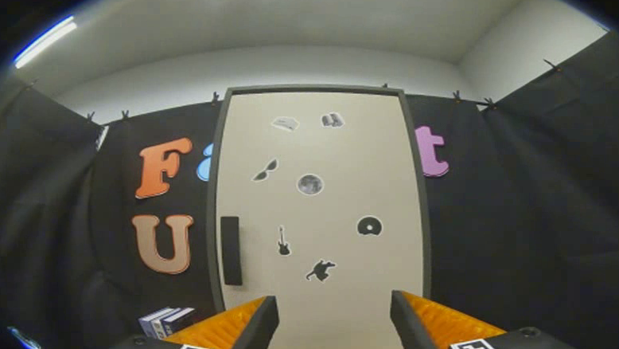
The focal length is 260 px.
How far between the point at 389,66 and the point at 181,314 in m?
2.64

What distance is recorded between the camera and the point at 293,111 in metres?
0.52

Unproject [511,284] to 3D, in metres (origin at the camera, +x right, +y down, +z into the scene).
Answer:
(0.927, 0.544, 0.819)

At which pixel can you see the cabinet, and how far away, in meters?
(325, 231), 0.436 meters

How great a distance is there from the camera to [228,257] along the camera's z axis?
38.9cm

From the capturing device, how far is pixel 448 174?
1060 millimetres

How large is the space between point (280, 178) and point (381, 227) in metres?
0.21

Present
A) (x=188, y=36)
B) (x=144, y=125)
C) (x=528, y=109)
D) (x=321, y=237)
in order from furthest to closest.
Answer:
(x=188, y=36)
(x=144, y=125)
(x=528, y=109)
(x=321, y=237)

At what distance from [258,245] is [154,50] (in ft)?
9.06

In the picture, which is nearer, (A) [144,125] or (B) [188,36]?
(A) [144,125]

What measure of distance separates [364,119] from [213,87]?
195.8cm

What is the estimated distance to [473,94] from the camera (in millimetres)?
2214

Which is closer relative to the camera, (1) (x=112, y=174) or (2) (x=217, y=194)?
(2) (x=217, y=194)

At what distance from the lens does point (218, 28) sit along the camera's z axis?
1.95m

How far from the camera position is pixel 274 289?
40.3 cm

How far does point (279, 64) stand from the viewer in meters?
2.19

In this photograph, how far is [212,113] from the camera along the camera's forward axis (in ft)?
3.80

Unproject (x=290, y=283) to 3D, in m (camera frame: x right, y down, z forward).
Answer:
(-0.035, 0.210, 0.408)
